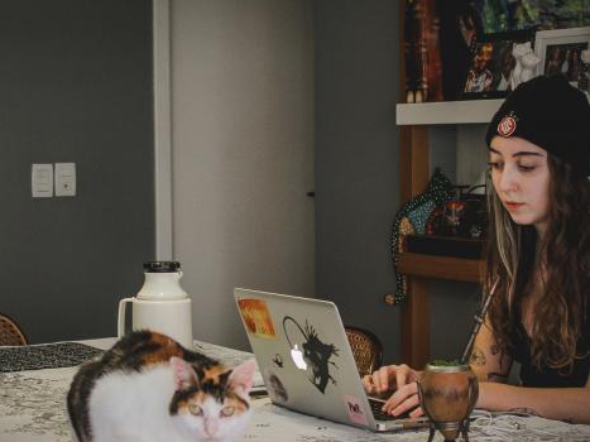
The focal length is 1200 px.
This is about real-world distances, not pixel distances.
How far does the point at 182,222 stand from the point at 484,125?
4.61ft

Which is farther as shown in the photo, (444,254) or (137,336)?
(444,254)

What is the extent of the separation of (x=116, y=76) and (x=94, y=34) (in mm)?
185

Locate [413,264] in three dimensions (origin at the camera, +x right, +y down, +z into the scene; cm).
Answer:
(43, 16, 442)

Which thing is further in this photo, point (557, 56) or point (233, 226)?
point (233, 226)

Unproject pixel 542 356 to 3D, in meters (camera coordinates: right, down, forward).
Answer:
(0.48, 0.27, 2.37)

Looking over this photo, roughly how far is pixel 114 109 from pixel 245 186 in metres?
0.83

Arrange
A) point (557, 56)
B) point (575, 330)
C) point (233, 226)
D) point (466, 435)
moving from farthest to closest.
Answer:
point (233, 226), point (557, 56), point (575, 330), point (466, 435)

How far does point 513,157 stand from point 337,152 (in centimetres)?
261

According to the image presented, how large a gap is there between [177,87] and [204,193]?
47cm

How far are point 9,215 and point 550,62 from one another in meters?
2.06

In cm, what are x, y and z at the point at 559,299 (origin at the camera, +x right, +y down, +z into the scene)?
(51, 15, 233)

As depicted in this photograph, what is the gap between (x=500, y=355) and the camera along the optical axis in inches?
99.6

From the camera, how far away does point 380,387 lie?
2.31 metres

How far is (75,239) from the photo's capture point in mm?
4698

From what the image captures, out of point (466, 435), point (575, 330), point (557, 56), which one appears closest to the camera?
point (466, 435)

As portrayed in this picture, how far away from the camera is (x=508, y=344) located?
97.7 inches

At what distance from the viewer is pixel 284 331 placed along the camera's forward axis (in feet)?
6.91

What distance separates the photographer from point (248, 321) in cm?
222

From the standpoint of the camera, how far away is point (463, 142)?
15.0 feet

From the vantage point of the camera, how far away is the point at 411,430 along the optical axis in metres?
2.05

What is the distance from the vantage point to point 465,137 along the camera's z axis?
457 centimetres

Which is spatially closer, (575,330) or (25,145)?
(575,330)
